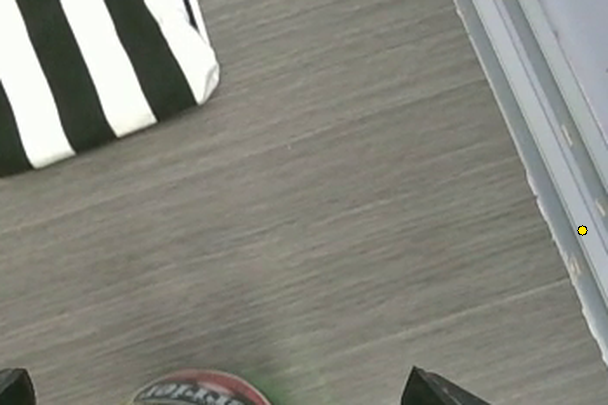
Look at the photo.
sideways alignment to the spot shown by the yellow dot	0.15 m to the right
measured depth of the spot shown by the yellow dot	0.29 m
